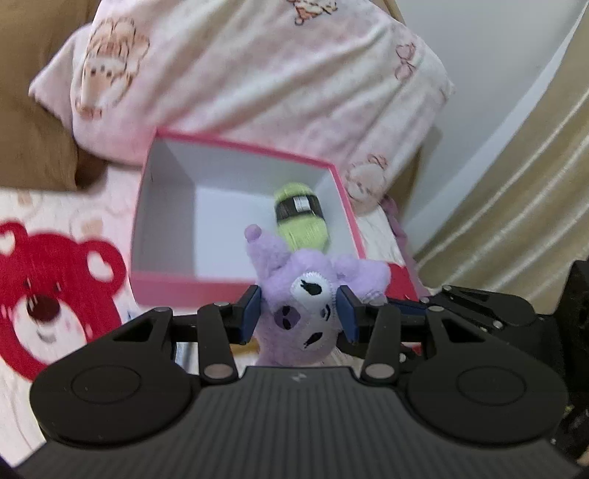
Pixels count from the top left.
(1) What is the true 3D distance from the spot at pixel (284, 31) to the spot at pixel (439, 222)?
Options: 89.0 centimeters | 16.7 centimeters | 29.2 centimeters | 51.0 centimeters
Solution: 89.0 centimeters
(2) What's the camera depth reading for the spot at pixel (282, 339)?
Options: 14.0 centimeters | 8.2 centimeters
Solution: 14.0 centimeters
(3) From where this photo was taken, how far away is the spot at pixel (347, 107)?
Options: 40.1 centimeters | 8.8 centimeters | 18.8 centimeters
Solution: 40.1 centimeters
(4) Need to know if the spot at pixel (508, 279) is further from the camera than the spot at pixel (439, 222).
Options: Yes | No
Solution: No
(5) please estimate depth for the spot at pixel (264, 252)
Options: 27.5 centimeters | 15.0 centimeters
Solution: 15.0 centimeters
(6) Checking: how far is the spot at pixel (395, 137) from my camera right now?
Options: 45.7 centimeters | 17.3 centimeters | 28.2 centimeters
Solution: 45.7 centimeters
